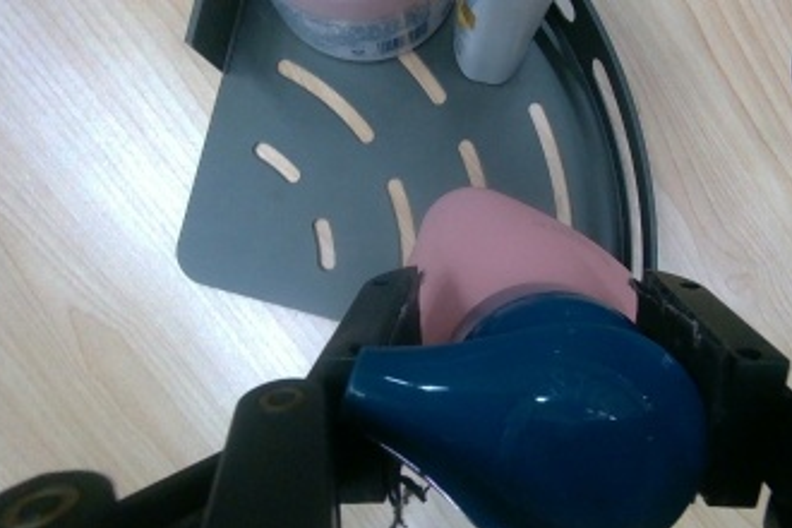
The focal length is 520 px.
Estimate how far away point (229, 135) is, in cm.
24.9
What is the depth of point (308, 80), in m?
0.25
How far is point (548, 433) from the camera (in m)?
0.07
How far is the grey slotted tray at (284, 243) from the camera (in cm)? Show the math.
Real size ~ 20.8 cm
Edges: (202, 159), (644, 159)
Size in the image = 644 - 202 = 442 px
Depth = focal length * real size / size in the image = 520 * 20.8 / 442 = 24.5 cm
